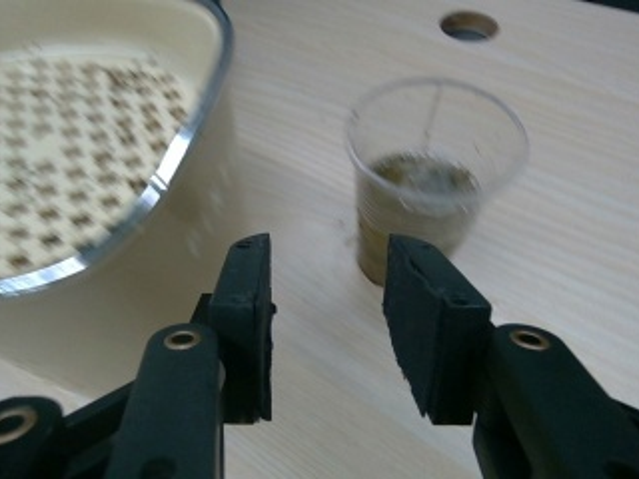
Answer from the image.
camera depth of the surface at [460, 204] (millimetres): 163
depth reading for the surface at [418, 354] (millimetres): 82
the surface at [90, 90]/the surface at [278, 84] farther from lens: surface at [278, 84]
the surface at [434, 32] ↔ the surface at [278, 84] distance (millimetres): 148
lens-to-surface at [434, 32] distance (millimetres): 382
